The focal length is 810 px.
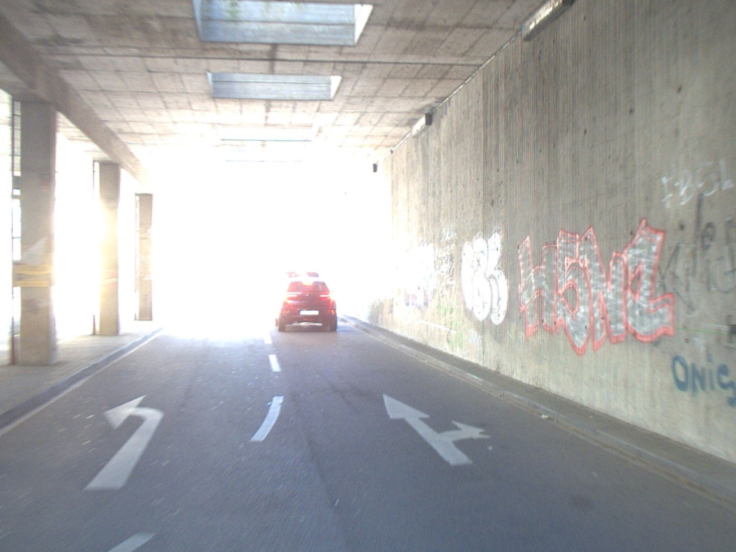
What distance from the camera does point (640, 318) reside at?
824 cm

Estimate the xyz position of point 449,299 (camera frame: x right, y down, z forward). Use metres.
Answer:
(1.63, 0.45, 16.28)

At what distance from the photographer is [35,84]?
12.4 m

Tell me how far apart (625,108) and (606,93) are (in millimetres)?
514

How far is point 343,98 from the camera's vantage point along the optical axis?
51.8ft

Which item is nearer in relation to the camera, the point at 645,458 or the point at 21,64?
the point at 645,458

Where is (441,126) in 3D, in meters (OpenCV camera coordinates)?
(1.53, -3.01, 17.05)

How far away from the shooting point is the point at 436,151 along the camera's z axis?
17531 millimetres

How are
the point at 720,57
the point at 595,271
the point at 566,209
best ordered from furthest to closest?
the point at 566,209 > the point at 595,271 > the point at 720,57

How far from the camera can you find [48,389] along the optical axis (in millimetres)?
11048

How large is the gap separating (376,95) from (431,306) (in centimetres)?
472

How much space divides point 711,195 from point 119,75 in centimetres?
1032

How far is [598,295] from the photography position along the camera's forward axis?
9.31 m

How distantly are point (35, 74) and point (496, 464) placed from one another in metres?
9.30

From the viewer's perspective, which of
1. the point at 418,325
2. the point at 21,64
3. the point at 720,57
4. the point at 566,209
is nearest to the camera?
the point at 720,57

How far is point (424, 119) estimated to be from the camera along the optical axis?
58.8ft

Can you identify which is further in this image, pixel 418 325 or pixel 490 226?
pixel 418 325

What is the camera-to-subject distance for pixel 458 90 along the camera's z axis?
15.4 m

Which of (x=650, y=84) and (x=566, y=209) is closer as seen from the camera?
(x=650, y=84)

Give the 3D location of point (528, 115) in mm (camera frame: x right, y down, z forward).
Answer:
(2295, -2183, 11522)

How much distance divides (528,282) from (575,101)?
9.12 feet

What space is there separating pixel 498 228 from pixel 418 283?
6477mm

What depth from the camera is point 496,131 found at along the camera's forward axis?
13.2m
